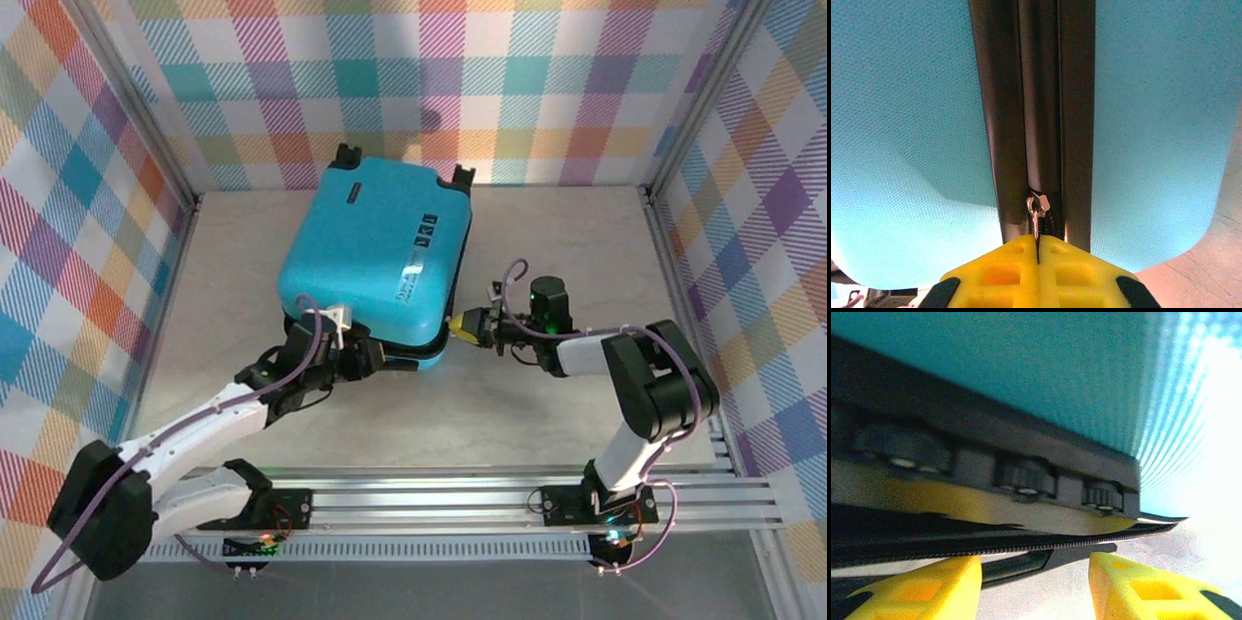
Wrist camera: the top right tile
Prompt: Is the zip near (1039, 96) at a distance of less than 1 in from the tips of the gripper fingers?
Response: No

